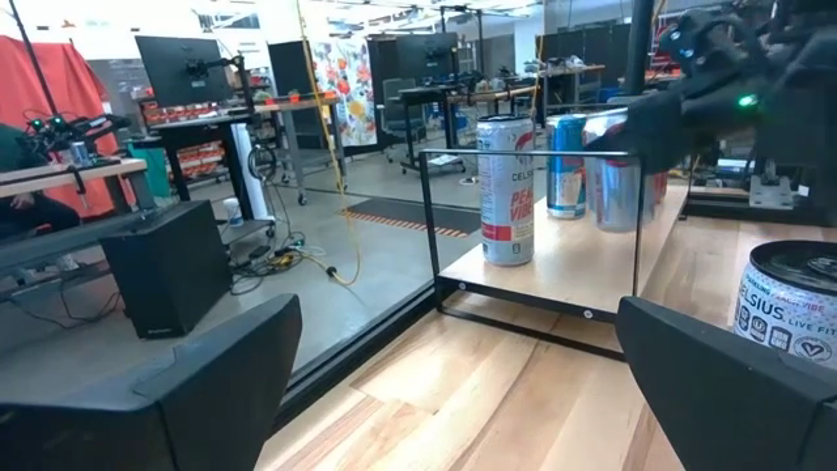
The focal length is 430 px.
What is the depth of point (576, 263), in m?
0.45
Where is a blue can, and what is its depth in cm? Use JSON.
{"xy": [565, 175], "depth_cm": 55.7}
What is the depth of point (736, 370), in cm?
7.2
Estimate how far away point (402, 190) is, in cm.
430.7
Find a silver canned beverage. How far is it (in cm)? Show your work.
Location: (504, 130)
Opposite edges: (505, 115), (505, 264)
Apparent size = 264 - 115 = 149 px
Actual size: about 15.4 cm
Depth = focal length * actual size / apparent size = 430 * 15.4 / 149 = 44.4 cm
